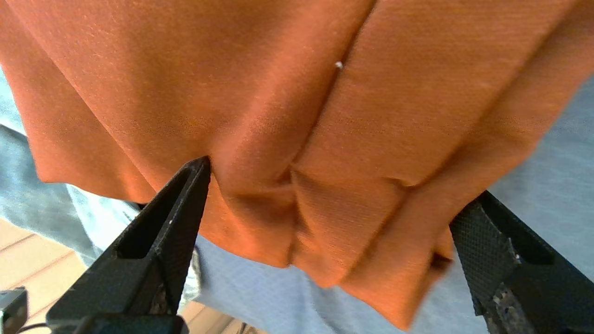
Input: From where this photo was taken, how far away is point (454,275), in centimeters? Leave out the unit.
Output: 14.8
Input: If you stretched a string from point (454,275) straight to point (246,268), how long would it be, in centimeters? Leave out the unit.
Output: 17.1
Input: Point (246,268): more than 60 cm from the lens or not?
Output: Nope
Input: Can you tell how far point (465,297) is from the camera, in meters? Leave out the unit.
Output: 0.150
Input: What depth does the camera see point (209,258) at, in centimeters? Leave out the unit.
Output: 28.8
